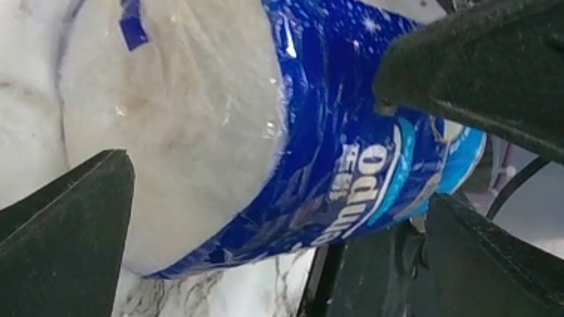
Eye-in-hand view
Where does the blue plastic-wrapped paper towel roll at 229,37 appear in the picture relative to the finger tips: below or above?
Above
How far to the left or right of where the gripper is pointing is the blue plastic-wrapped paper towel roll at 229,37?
Left by 0.4 inches
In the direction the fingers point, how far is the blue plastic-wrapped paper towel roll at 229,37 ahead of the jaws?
1.0 inches
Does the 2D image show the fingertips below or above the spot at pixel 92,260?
Above
